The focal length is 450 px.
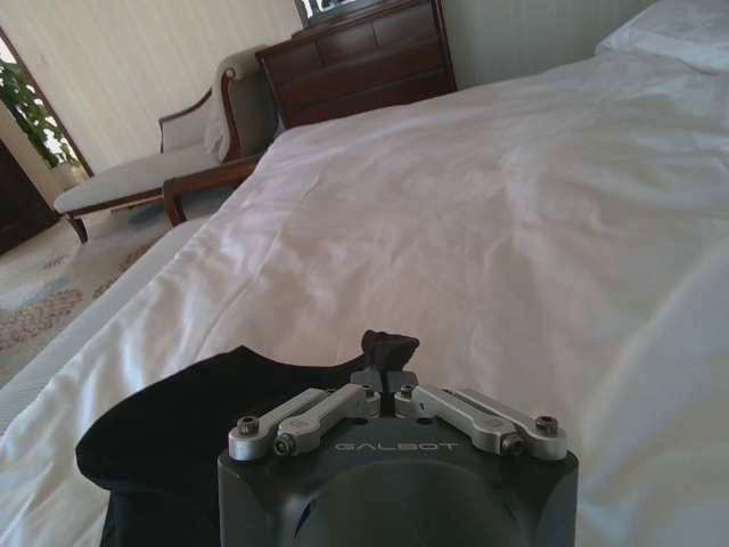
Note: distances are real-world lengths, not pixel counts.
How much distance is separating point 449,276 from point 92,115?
13.715 feet

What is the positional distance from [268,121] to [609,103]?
109.11 inches

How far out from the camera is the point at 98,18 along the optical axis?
327.9 cm

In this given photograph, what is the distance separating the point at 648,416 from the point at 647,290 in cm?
14.5

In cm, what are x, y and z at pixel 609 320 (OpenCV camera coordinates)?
(23.1, 4.1, 40.8)

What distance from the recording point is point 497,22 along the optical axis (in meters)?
2.869

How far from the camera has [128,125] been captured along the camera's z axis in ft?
12.181

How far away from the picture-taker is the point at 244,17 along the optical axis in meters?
3.106

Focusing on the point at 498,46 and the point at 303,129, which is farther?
the point at 498,46

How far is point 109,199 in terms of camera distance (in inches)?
129.54

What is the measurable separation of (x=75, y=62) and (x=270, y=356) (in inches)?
160.87

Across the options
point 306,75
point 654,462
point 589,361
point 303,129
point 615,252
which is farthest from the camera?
point 306,75

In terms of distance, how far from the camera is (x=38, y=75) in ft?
11.817

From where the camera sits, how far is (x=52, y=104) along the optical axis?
372.2 cm

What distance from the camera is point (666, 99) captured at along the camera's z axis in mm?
776

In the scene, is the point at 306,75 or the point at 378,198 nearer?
the point at 378,198

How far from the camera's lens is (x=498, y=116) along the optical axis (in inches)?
38.71

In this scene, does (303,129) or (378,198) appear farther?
(303,129)

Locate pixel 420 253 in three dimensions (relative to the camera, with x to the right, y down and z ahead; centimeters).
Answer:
(8.2, -3.1, 59.3)

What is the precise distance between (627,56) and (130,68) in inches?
139.74

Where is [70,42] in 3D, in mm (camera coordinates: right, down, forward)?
(-2233, -1809, 3411)

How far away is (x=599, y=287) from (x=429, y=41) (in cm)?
253.9

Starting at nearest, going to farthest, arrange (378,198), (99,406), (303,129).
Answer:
(99,406) → (378,198) → (303,129)
